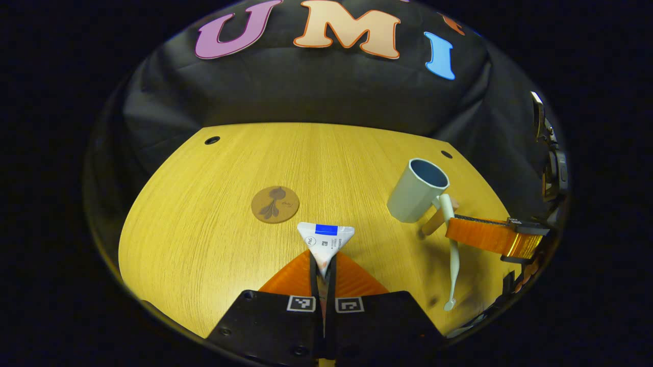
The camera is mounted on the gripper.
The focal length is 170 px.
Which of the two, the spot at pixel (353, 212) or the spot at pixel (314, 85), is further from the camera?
spot at pixel (314, 85)
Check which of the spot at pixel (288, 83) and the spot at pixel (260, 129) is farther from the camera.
spot at pixel (260, 129)
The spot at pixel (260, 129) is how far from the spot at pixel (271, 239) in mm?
416
